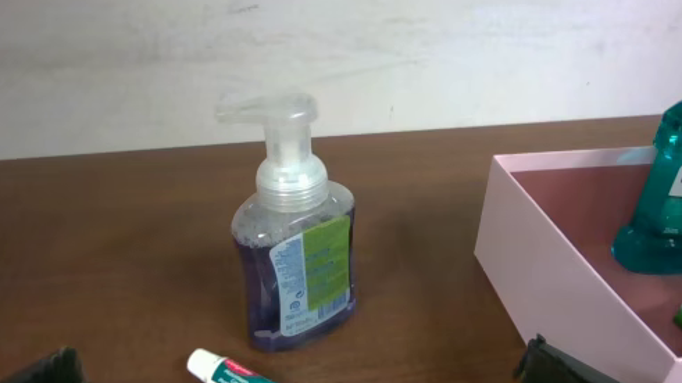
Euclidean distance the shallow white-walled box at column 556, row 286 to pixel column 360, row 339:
12.8 cm
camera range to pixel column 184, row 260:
38.7 cm
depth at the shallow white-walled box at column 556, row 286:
26.5 cm
